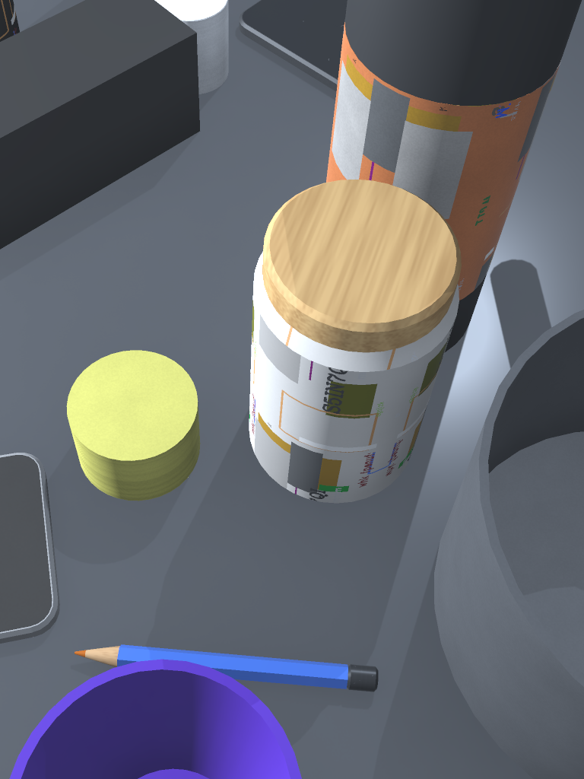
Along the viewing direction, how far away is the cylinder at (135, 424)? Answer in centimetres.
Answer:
37.8
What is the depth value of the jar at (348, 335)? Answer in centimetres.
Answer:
30.4
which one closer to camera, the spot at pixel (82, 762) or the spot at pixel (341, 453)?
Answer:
spot at pixel (82, 762)
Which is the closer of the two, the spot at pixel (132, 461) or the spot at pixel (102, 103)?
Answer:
spot at pixel (132, 461)
